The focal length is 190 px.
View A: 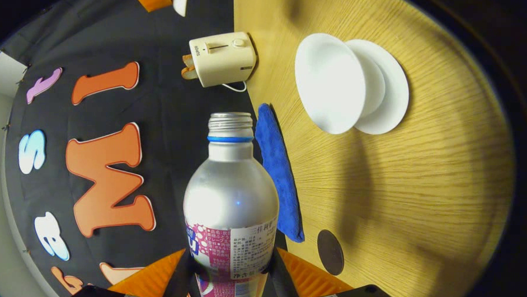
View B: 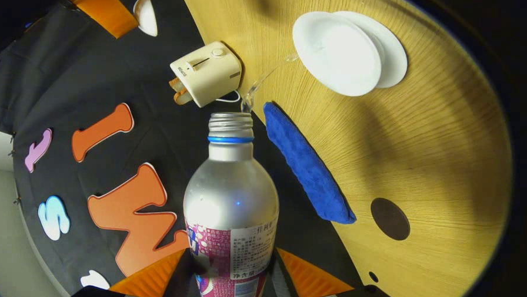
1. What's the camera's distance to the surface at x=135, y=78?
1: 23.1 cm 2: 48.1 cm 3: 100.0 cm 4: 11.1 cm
2
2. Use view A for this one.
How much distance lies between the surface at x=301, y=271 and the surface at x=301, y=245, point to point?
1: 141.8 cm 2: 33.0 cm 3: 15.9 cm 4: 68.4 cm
2
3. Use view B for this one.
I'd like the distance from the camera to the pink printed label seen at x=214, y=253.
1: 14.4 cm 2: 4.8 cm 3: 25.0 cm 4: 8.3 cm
4
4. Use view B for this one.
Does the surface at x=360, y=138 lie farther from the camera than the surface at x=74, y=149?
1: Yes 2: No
2
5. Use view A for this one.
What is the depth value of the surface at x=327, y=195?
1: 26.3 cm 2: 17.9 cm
1
